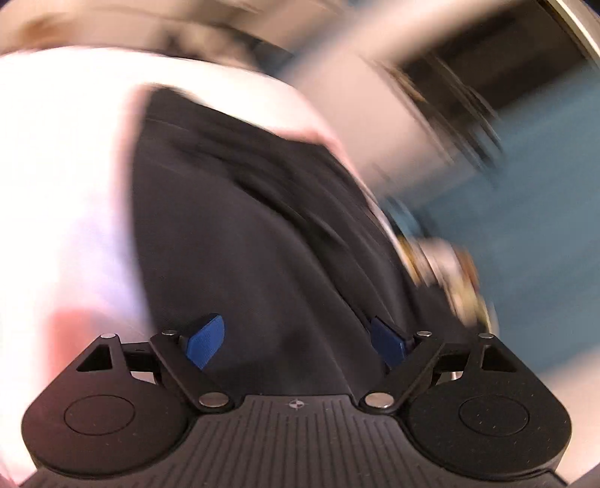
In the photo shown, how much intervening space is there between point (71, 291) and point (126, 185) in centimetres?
10.1

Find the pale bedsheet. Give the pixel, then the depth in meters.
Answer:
(64,169), 0.158 meters

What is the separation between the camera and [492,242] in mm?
1259

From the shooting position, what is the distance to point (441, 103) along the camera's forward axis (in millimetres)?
1276

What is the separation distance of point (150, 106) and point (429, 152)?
119.0 cm

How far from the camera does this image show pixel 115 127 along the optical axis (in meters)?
0.208

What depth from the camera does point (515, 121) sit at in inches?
36.70

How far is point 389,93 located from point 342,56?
372 millimetres

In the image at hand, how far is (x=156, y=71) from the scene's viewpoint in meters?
0.276

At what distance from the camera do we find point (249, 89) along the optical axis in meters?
0.409

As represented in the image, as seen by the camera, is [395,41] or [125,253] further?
[395,41]

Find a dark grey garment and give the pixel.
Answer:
(263, 233)

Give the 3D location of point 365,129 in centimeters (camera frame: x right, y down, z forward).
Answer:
(40.7, -70.1, 145.9)

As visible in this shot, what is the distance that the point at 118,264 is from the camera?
17.1cm

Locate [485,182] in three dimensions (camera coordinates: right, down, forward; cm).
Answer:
(99.5, -36.5, 118.1)

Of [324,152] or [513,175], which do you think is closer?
[324,152]

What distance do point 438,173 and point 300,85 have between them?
1.019m

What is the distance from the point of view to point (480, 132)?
2.994ft

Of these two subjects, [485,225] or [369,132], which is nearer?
[485,225]

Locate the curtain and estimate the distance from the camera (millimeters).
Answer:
(533, 210), 1077 millimeters
